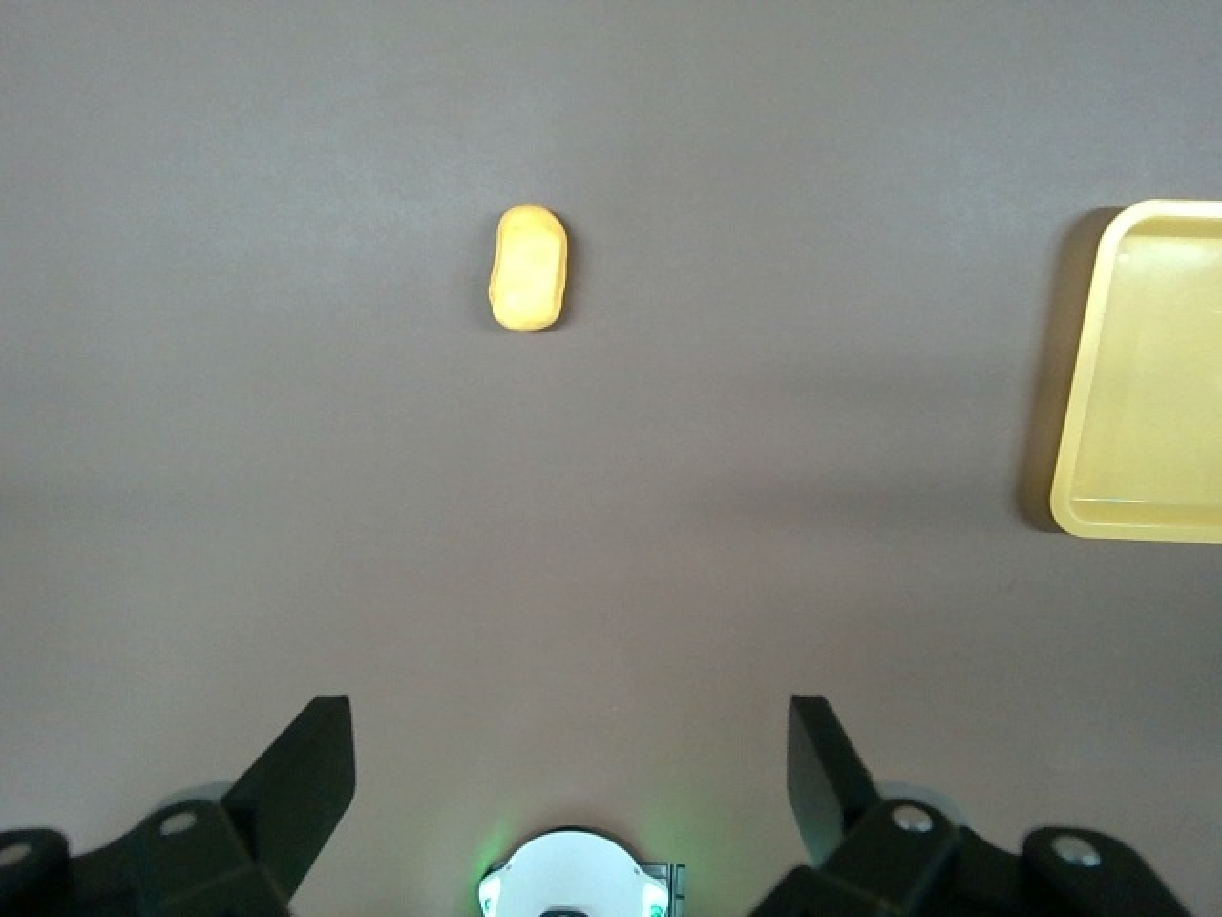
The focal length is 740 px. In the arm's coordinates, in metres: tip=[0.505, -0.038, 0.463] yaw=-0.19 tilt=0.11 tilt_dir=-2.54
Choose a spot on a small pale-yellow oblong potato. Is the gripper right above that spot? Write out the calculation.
Small pale-yellow oblong potato: pixel (531, 243)
Where the gripper would land: (647, 449)
Gap right in the image ~ -0.081 m
Gap up in the image ~ 0.162 m
Image right, in the arm's axes = (cos(yaw), sin(yaw)) = (cos(-0.19), sin(-0.19)) = (0.982, -0.189)
Image up, in the arm's axes = (-sin(yaw), cos(yaw)) = (0.189, 0.982)
Move = gap right * image right + gap up * image up = -0.081 * (0.982, -0.189) + 0.162 * (0.189, 0.982) = (-0.049, 0.174) m
Goal = tip + move = (0.505, -0.038) + (-0.049, 0.174) = (0.456, 0.136) m
Length of the move = sqrt((-0.049)**2 + 0.174**2) = 0.181 m
Lined up (within 0.02 m)? 0.181 >= 0.02, so no
